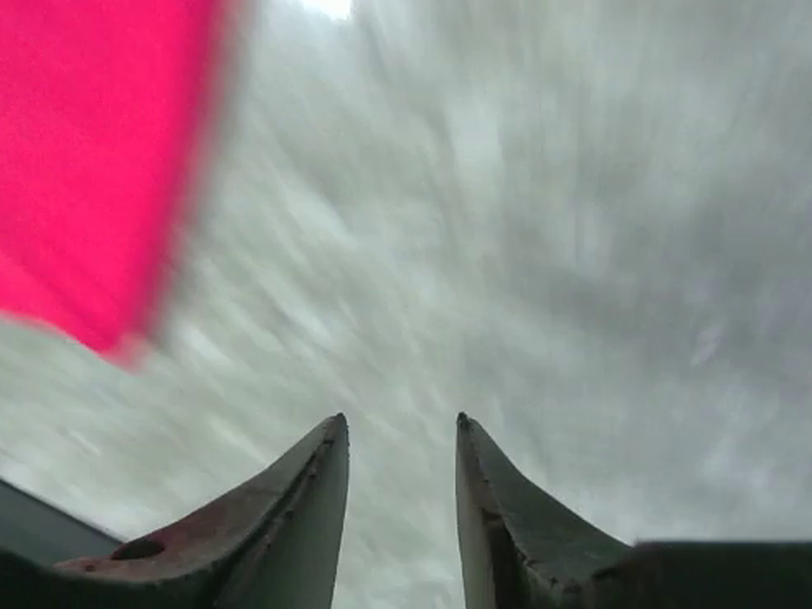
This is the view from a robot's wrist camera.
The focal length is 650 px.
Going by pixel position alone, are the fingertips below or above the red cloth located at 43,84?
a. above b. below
b.
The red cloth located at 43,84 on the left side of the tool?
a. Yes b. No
a.
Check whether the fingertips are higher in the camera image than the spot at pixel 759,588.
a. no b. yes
b.
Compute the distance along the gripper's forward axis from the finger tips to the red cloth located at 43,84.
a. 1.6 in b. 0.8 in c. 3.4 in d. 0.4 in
c.
